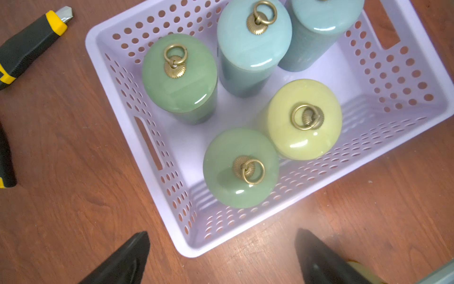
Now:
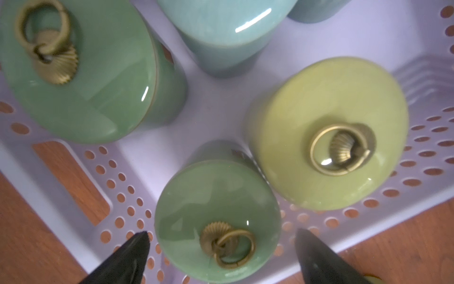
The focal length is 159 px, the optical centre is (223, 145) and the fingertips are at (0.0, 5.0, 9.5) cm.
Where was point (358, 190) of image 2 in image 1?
[319, 144]
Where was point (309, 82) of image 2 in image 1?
[291, 87]
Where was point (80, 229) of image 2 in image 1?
[152, 167]
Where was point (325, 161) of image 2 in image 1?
[299, 123]
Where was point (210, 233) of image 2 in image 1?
[238, 163]
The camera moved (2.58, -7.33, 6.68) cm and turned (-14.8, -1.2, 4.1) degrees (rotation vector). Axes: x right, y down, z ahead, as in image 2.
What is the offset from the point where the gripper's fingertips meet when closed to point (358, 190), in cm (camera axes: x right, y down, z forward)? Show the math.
In image 1: (319, 144)
Lens distortion: small
Corrected for the turn = (319, 144) rotated by (14.8, 1.2, -4.1) degrees = (326, 94)
Shift in y = 94 − 190 = -96 px
Pixels from centre = 94 − 145 = -51 px
Depth = (focal length × move down − pixels from centre × move ahead) ÷ shift = (159 × (-7.33) − (-51) × 6.68) ÷ (-96) = (-1165.47 − (-340.68)) ÷ (-96) = -824.79 ÷ (-96) = 8.6 cm
Right of the camera = (x − centre x) × depth ÷ focal length = (358 − 223) × 8.6 ÷ 159 = 7.3 cm
Down from the camera = (y − centre y) × depth ÷ focal length = (190 − 145) × 8.6 ÷ 159 = 2.4 cm
Offset = (right, down, depth) − fingertips = (7.3, 2.4, 8.6) − (0.0, 5.0, 9.5) = (7.3, -2.6, -0.9) cm
Between the fingers? no
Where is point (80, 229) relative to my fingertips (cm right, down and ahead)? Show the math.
In image 1: (152, 167)
Lens distortion: small
Corrected for the turn = (152, 167) rotated by (14.8, 1.2, -4.1) degrees = (157, 131)
Shift in y = 131 − 229 = -98 px
Pixels from centre = 131 − 145 = -14 px
Depth = (focal length × move down − pixels from centre × move ahead) ÷ shift = (159 × (-7.33) − (-14) × 6.68) ÷ (-98) = (-1165.47 − (-93.52)) ÷ (-98) = -1071.95 ÷ (-98) = 10.9 cm
Right of the camera ≈ -9.8 cm
Down from the camera ≈ 5.4 cm
Offset = (right, down, depth) − fingertips = (-9.8, 5.4, 10.9) − (0.0, 5.0, 9.5) = (-9.8, 0.4, 1.4) cm
Between the fingers? no
